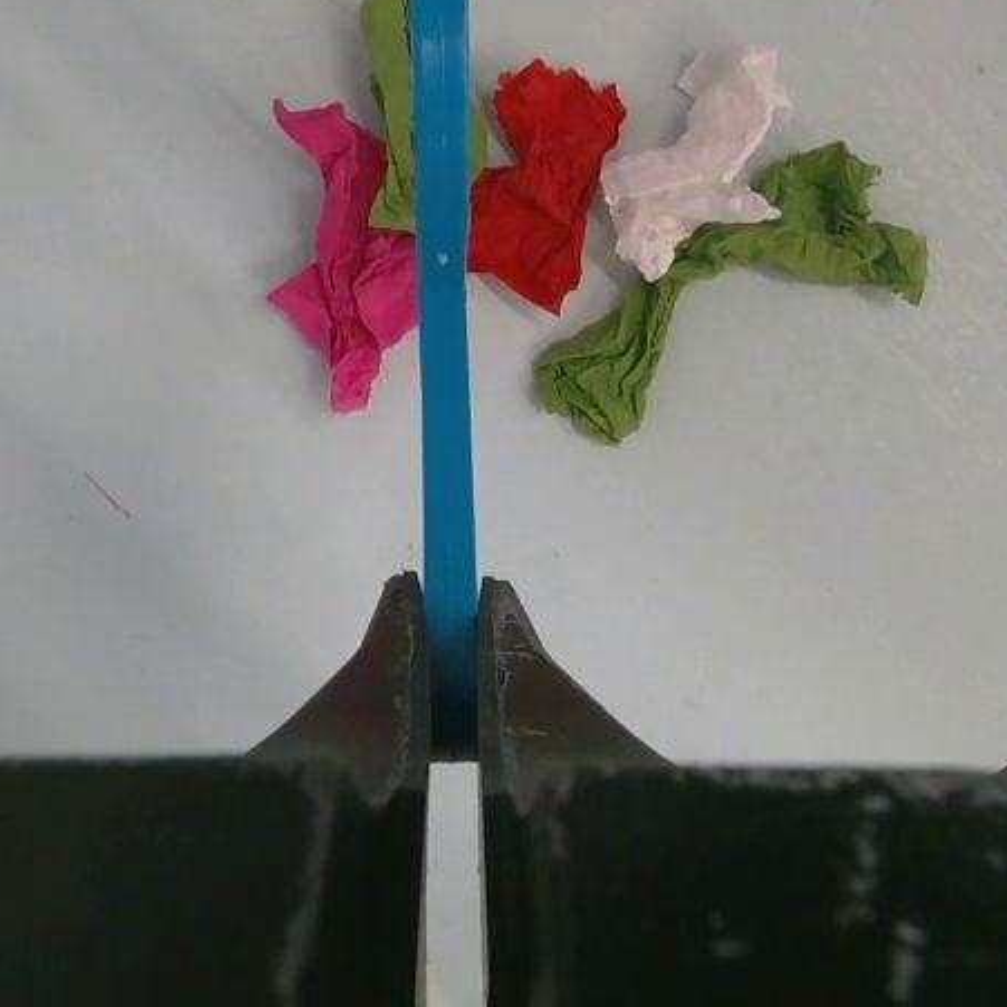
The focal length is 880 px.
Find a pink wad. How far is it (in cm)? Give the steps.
Pixel: (351, 302)
Edges: (339, 411), (349, 121)
Size in the image = sqrt((349 - 339)**2 + (411 - 121)**2) = 290 px
Physical size ~ 10.0 cm
Depth = focal length * physical size / size in the image = 880 * 10.0 / 290 = 30.3 cm
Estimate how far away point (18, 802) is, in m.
0.034
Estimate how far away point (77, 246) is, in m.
0.336
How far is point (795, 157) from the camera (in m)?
0.297
